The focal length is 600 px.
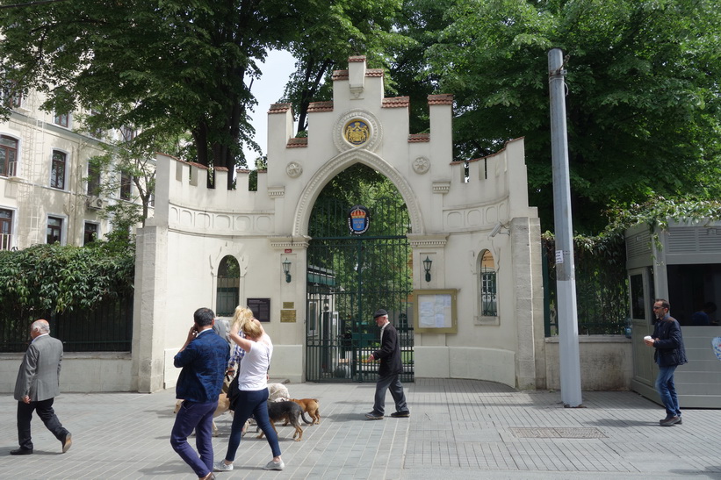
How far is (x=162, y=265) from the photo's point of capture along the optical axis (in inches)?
530

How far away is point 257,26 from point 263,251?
8.11 meters

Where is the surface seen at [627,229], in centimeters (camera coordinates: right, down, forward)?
(548, -22, 1226)

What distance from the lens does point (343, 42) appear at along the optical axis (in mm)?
17766

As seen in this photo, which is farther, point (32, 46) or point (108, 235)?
point (108, 235)

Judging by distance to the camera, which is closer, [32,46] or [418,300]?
[418,300]

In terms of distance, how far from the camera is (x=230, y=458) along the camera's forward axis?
6613 millimetres

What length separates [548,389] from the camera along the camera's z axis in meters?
12.2

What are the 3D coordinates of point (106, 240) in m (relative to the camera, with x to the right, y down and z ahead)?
(-13.85, 0.00, 32.59)

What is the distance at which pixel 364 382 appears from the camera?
14.5 m

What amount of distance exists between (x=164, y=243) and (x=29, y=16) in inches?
329

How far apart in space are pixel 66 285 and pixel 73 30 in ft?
26.2

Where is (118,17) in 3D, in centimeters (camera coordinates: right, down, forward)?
(-683, -629, 1683)

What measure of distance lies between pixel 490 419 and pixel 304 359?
616 centimetres

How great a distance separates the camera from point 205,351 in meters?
5.96

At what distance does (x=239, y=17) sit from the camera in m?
18.8

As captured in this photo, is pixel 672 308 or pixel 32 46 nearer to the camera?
pixel 672 308

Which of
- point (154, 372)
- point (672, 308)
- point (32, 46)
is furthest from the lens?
point (32, 46)

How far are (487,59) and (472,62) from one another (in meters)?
1.20

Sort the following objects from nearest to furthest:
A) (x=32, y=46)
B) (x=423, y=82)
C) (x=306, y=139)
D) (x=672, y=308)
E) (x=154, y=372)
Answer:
1. (x=672, y=308)
2. (x=154, y=372)
3. (x=306, y=139)
4. (x=32, y=46)
5. (x=423, y=82)

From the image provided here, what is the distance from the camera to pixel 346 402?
37.4 feet

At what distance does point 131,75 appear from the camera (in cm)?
1616

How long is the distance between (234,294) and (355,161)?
461cm
